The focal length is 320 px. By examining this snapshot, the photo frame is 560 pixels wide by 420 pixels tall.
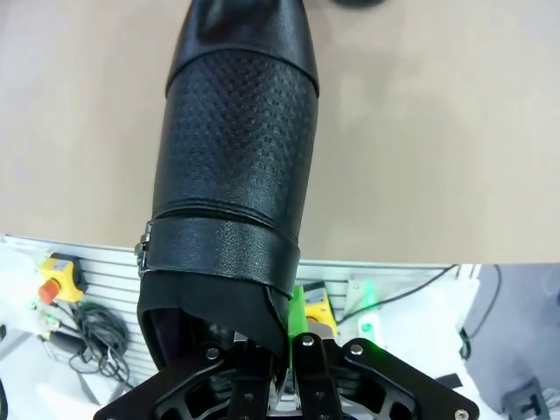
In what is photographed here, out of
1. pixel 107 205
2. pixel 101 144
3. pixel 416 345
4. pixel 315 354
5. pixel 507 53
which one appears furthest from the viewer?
pixel 416 345

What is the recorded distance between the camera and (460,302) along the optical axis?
0.485 m

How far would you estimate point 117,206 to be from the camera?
327 millimetres

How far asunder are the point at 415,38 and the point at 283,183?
8.54 inches

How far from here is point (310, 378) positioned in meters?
0.086

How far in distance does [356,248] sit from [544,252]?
26.4 centimetres

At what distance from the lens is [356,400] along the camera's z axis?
0.312ft

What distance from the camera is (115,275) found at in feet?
1.803

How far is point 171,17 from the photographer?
0.782ft

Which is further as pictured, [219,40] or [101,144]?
[101,144]

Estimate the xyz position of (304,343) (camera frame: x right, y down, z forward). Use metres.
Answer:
(0.008, 0.044, 0.104)

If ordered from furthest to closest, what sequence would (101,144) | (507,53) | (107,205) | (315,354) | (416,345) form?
(416,345)
(107,205)
(101,144)
(507,53)
(315,354)

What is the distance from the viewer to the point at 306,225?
31.8cm

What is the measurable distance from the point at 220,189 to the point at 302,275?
410 mm

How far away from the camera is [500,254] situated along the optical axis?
315 millimetres

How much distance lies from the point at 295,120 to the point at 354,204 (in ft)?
0.638

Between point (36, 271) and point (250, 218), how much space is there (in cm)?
69.3

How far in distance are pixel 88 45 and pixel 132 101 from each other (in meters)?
0.084

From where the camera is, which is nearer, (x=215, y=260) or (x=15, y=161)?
(x=215, y=260)

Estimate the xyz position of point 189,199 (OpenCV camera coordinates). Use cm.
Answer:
(-3.2, -0.6, 10.9)

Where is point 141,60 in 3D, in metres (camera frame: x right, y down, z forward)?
(-0.132, -0.148, 0.258)

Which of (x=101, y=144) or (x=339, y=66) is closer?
(x=339, y=66)

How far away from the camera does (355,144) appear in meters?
0.280
